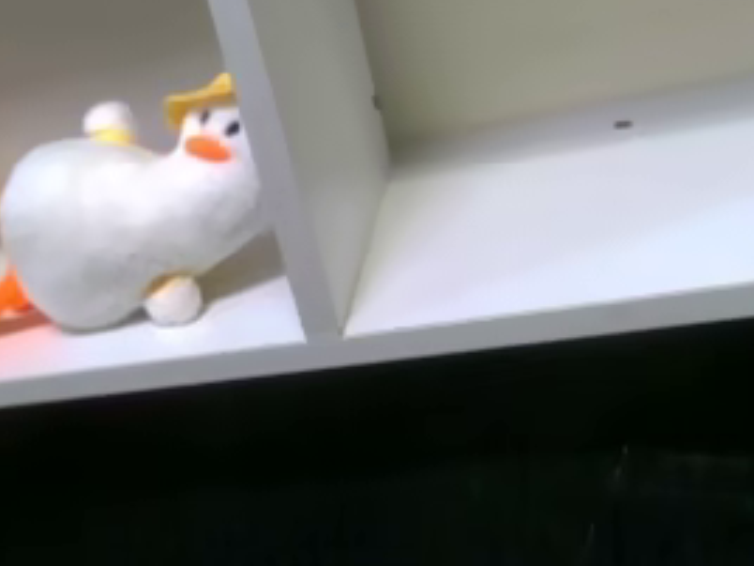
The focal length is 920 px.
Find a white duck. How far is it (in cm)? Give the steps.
Position in the image: (128, 215)
Edge pixels: (58, 141), (103, 324)
Apparent span = sqrt((103 - 58)^2 + (324 - 141)^2) = 188 px
Actual span: about 6.6 cm
Depth = focal length * actual span / apparent span = 920 * 6.6 / 188 = 32.3 cm
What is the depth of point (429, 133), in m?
0.398
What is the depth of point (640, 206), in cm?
29.9
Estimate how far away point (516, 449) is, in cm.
33.6
